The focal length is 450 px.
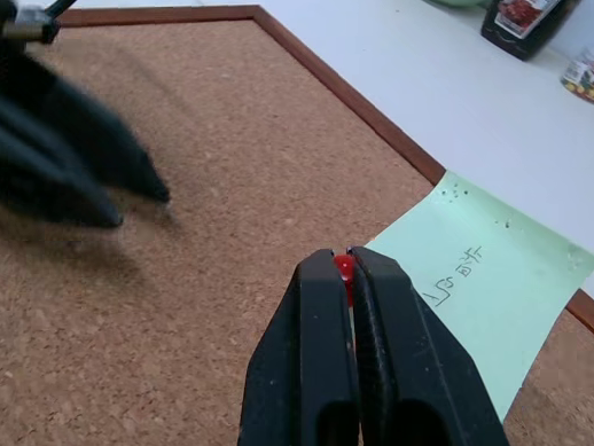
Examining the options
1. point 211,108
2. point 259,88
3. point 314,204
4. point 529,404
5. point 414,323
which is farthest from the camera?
point 259,88

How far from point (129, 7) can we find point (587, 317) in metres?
0.363

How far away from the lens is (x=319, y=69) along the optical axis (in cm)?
32.5

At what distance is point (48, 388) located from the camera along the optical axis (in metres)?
0.134

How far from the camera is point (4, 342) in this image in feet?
0.455

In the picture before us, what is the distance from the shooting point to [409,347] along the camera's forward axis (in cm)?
6.6

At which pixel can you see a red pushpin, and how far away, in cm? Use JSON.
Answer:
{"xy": [342, 266], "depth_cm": 9.0}

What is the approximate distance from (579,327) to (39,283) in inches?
9.32

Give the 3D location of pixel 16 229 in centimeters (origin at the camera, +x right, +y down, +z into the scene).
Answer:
(-10.4, 0.3, 16.6)

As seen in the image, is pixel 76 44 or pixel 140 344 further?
pixel 76 44

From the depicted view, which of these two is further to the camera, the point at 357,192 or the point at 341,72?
the point at 341,72

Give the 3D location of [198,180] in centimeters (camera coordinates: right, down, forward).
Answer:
(-4.6, -2.0, 21.2)

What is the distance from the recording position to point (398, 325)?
0.228ft

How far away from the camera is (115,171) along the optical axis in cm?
16.6

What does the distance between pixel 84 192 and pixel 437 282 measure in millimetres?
141

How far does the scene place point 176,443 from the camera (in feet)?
0.437

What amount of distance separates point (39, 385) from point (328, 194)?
15.0cm

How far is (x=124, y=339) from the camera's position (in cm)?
15.0
